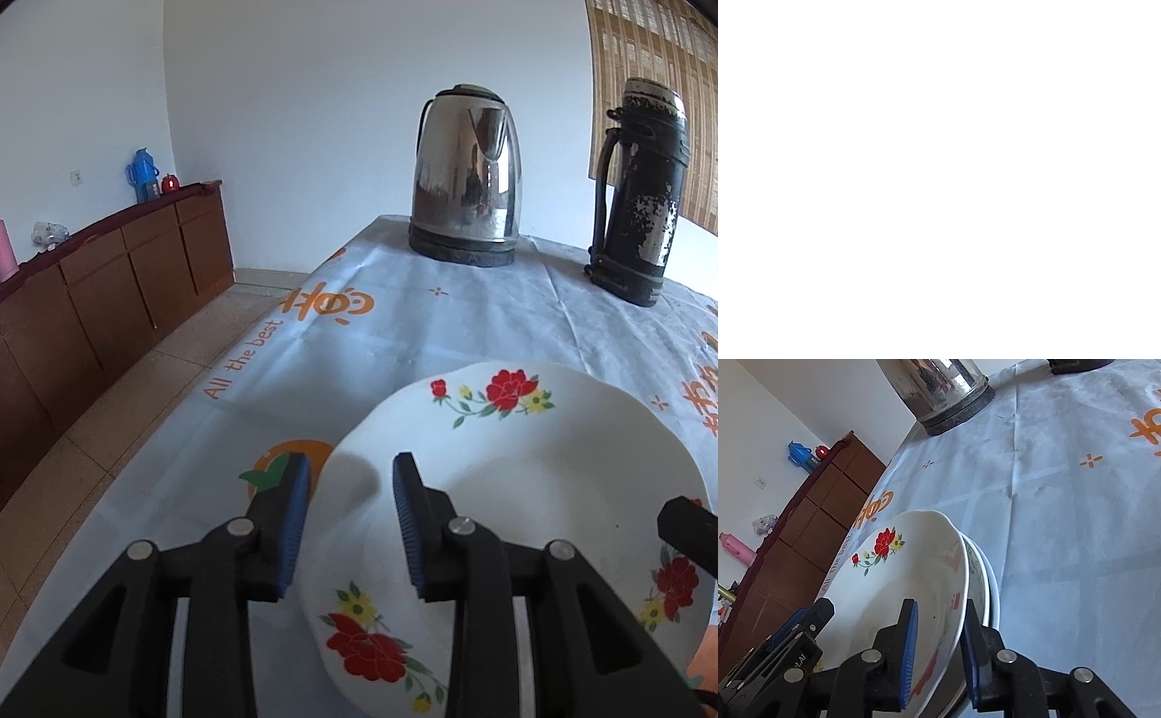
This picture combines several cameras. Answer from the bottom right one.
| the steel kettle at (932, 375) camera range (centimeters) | 37 |
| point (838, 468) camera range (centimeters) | 201 |
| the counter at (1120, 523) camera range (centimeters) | 14 |
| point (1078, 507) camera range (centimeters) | 17 |
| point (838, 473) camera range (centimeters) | 201 |
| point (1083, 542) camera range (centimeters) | 15 |
